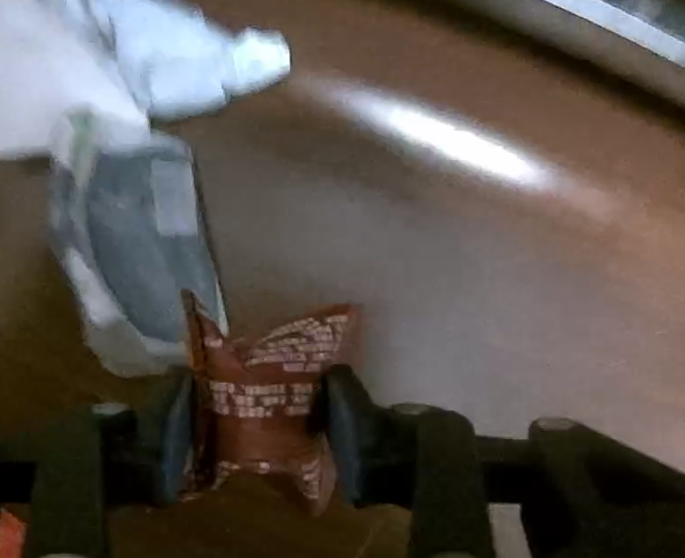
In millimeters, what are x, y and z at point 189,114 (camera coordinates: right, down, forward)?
(-72, -78, 304)

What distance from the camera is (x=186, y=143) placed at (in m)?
0.30

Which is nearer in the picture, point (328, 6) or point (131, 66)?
point (131, 66)

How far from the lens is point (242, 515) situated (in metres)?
0.29

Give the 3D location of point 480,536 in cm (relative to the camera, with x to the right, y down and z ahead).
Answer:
(1.5, 2.8, 6.7)

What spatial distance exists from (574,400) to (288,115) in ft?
0.63

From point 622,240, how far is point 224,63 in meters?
0.21

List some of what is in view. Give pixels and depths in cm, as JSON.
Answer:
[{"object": "crumpled brown snack wrapper", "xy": [270, 378], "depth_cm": 13.6}]

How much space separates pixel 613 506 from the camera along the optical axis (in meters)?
0.07

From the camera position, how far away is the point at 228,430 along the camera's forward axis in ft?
0.44

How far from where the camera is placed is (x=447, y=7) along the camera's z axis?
0.31 metres

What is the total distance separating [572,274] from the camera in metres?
0.31

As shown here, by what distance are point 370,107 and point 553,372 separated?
15.2cm

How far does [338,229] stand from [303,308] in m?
0.04

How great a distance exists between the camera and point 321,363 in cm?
14.1

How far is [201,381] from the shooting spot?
0.435ft
